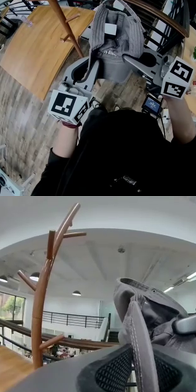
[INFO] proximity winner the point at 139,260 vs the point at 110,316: the point at 139,260
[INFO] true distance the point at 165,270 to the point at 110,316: 13.9 feet
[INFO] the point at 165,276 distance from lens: 11.1 feet
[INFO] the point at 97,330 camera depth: 20.3 feet
